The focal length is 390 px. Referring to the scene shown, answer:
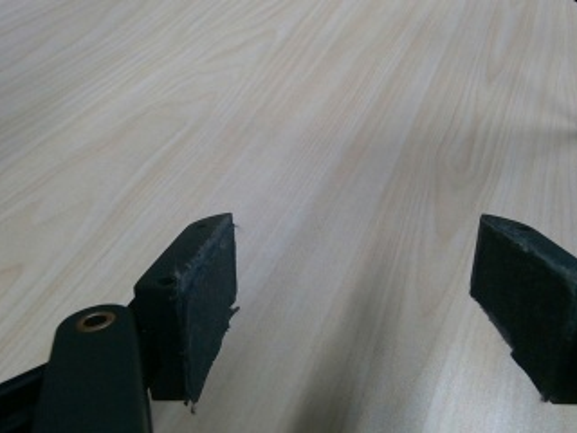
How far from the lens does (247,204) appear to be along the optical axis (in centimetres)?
20.4

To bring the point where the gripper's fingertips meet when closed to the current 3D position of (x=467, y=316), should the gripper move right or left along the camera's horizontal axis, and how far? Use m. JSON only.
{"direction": "right", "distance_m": 0.060}

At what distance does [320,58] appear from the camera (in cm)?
29.1

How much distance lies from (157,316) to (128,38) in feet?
0.953

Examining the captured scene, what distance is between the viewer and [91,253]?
0.186 meters

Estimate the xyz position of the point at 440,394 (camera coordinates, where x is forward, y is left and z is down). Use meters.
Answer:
(0.146, -0.059, 0.069)

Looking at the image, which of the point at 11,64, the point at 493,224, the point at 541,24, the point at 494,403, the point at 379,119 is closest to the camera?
the point at 493,224

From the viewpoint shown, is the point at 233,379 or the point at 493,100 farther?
the point at 493,100

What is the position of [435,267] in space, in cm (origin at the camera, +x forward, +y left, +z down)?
(18.1, -7.0, 2.4)

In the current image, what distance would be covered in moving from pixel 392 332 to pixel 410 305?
0.62 inches

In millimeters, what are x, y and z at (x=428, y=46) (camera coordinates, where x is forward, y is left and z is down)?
(308, -113, -138)

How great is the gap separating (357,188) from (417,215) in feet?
0.114

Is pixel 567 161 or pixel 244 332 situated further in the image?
pixel 567 161

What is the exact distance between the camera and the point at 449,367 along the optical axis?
0.500 feet

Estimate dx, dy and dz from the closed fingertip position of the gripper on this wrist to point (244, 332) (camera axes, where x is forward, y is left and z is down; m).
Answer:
(0.050, 0.037, 0.040)

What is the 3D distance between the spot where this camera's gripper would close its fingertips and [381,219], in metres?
0.091

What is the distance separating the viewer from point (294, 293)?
0.568 feet

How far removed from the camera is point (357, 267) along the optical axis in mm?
181

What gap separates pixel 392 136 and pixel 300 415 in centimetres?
16.7

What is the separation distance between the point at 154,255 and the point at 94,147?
86mm

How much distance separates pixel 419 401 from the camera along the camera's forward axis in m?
0.145

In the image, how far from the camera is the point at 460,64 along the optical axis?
0.956ft

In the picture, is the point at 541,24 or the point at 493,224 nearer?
the point at 493,224

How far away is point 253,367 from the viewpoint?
154mm

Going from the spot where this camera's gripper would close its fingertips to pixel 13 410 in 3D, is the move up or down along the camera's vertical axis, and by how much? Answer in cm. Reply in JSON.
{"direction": "down", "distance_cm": 2.2}

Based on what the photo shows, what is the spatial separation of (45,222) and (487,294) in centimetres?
19.5

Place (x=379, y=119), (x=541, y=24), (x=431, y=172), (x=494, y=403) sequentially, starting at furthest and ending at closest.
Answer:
1. (x=541, y=24)
2. (x=379, y=119)
3. (x=431, y=172)
4. (x=494, y=403)
